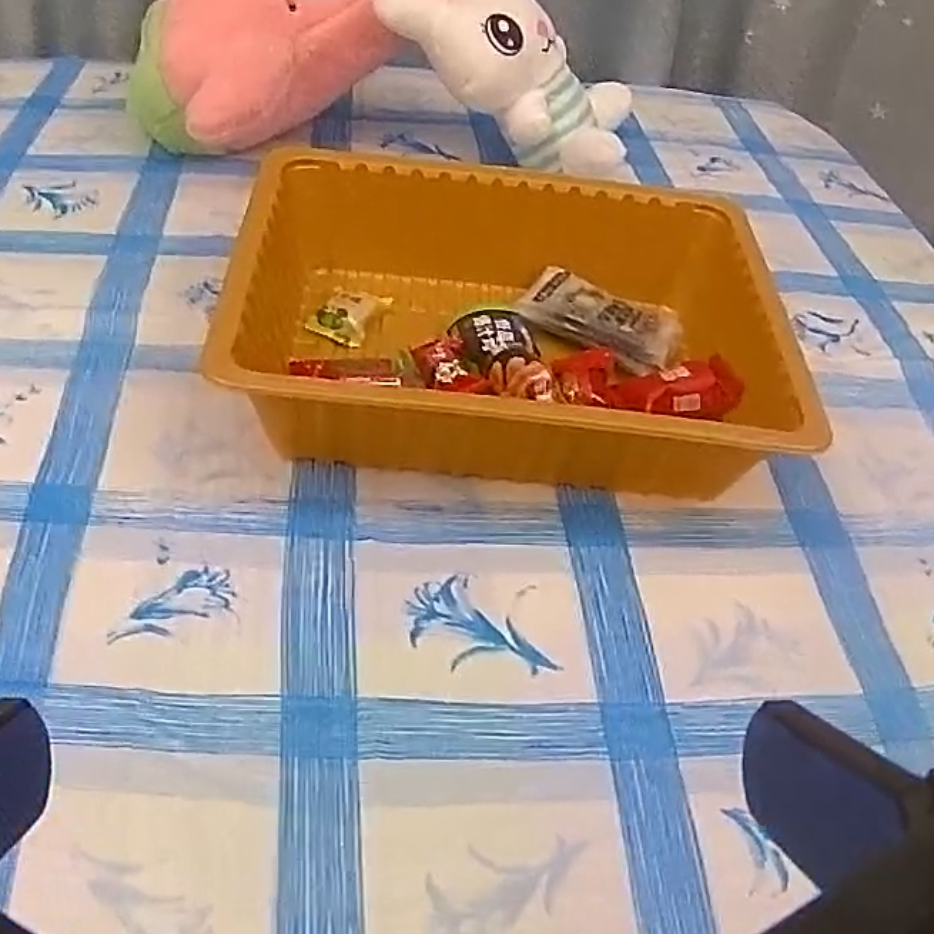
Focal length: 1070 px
How wide is the orange-brown plastic tray from the gripper's point of view? Round it. Write numbers in words. Answer: twenty-seven centimetres
The little yellow-green wrapper or the pink plush @ (271, 49): which one is farther away from the camera? Answer: the pink plush
Based on this photo, what's the distance between the flat grey-and-white sachet @ (596, 315) and the white rabbit plush @ (511, 63)? Round it. Write numbers in words. Answer: twenty centimetres
Could you estimate how far the dark round packet is from the camera? Round it. Write numbers in words. Answer: fifty-three centimetres
What's farther from the viewpoint: the table or the white rabbit plush @ (511, 63)? Answer: the white rabbit plush
